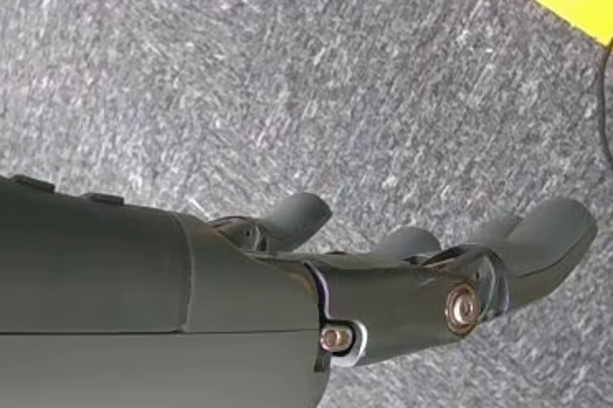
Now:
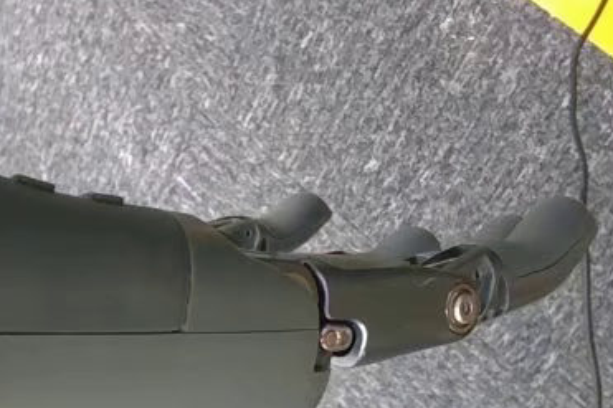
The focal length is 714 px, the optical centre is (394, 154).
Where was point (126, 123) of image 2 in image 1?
[135, 145]
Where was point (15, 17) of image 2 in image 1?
[19, 41]
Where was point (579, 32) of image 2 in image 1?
[602, 41]
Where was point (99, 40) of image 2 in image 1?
[106, 62]
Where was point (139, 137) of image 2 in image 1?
[149, 160]
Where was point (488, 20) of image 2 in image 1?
[506, 31]
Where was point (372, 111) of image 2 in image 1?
[389, 127]
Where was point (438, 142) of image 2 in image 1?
[458, 157]
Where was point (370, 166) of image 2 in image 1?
[389, 182]
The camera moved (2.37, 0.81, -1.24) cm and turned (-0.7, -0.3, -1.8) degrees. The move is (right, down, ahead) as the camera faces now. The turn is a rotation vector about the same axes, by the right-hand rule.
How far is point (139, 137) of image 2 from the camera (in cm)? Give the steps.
Match in image 1: (149, 160)
Lens distortion: small
Corrected for the turn = (149, 160) rotated by (0.7, 0.3, 1.8) degrees = (153, 144)
Parallax in x = 153 - 139 = 14 px
Pixels from centre = 153 - 394 = -241 px
Depth = (focal length × move right - pixels from centre × move ahead) / parallax = (714 × 2.37 - (-241) × (-1.24)) / 14 = (1692.18 - 298.84) / 14 = 1393.34 / 14 = 99.5 cm
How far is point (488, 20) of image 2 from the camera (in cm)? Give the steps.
Match in image 1: (506, 31)
Lens distortion: small
Corrected for the turn = (506, 31) rotated by (0.7, 0.3, 1.8) degrees = (514, 26)
Parallax in x = 514 - 488 = 26 px
Pixels from centre = 514 - 394 = 120 px
Depth = (focal length × move right - pixels from centre × move ahead) / parallax = (714 × 2.37 - 120 × (-1.24)) / 26 = (1692.18 - (-148.8)) / 26 = 1840.98 / 26 = 70.8 cm
